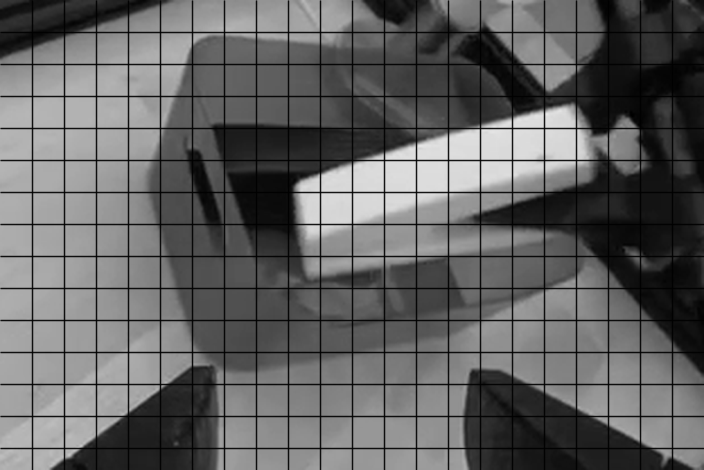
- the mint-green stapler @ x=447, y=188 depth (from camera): 28.1 cm
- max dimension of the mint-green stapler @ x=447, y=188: 11.6 cm
